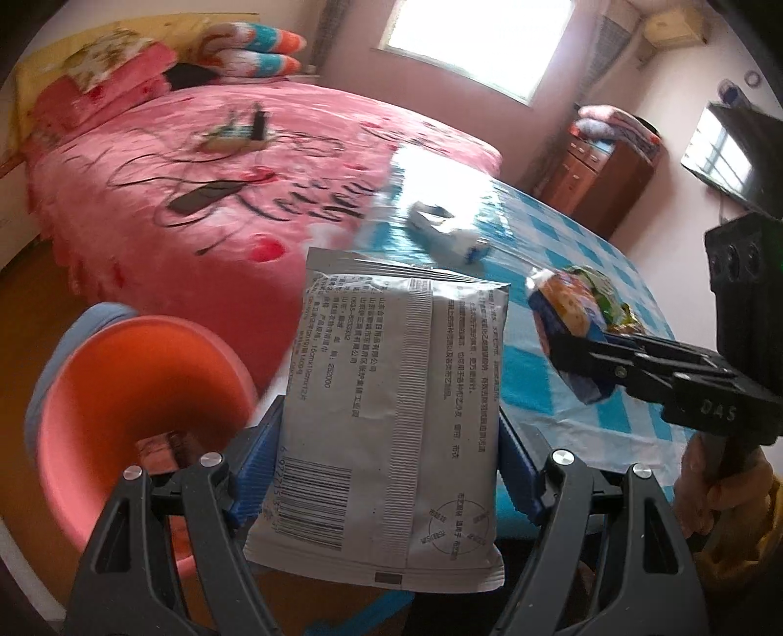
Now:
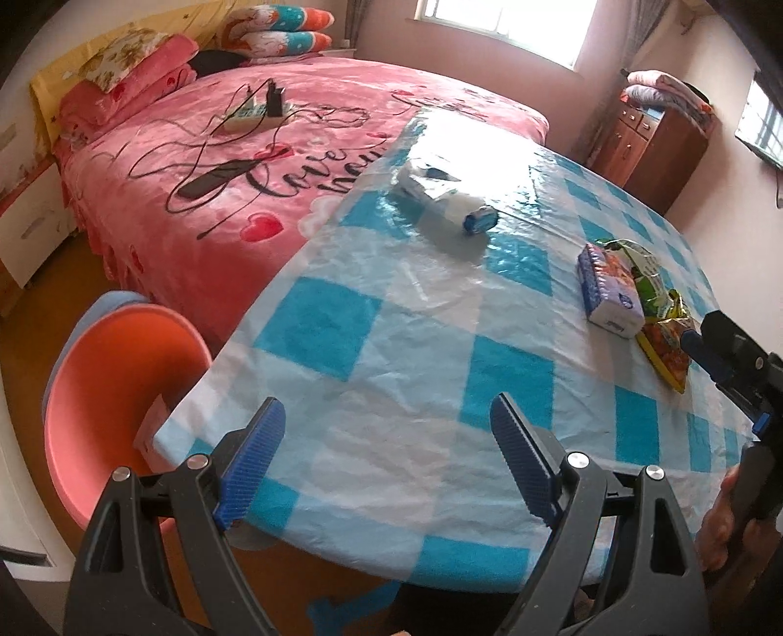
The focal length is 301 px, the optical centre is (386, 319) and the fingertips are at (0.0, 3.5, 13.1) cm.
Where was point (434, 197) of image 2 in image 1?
[443, 231]
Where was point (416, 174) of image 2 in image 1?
[423, 211]
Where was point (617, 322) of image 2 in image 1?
[586, 329]
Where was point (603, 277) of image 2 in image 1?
[572, 295]
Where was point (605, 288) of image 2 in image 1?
[574, 304]
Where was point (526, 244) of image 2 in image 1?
[510, 271]
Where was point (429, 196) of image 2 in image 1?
[437, 230]
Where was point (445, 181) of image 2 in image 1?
[444, 218]
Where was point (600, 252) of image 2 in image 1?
[567, 277]
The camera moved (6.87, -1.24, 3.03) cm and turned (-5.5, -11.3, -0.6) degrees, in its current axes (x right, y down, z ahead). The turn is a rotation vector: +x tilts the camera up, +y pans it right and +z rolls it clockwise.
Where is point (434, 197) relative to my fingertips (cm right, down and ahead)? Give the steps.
Same point in image 1: (443, 231)
Lens distortion: small
Without the rotation = (443, 231) rotated by (5.5, 11.3, 0.6) degrees = (512, 193)
Disparity in x = 512 - 434 = 78 px
Pixels from centre = 512 - 386 = 126 px
Depth = (focal length * move right - pixels from centre * move ahead) / disparity = (301 * 6.87 - 126 * 3.03) / 78 = (2067.87 - 381.78) / 78 = 1686.09 / 78 = 21.6 cm
Right of the camera: about 3.7 cm
Down from the camera: about -9.5 cm
From the fingertips = (right, down, depth) - fingertips = (3.7, -9.5, 21.6) - (0.0, 3.5, 13.1) = (3.7, -13.0, 8.5) cm
Between the fingers? no
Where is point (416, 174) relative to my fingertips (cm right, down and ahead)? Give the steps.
Same point in image 1: (423, 211)
Lens distortion: small
Without the rotation = (423, 211) rotated by (5.5, 11.3, 0.6) degrees = (490, 172)
Disparity in x = 490 - 416 = 74 px
Pixels from centre = 490 - 386 = 104 px
Depth = (focal length * move right - pixels from centre * move ahead) / disparity = (301 * 6.87 - 104 * 3.03) / 74 = (2067.87 - 315.12) / 74 = 1752.75 / 74 = 23.7 cm
Right of the camera: about 2.5 cm
Down from the camera: about -12.4 cm
From the fingertips = (right, down, depth) - fingertips = (2.5, -12.4, 23.7) - (0.0, 3.5, 13.1) = (2.5, -15.9, 10.6) cm
Between the fingers? no
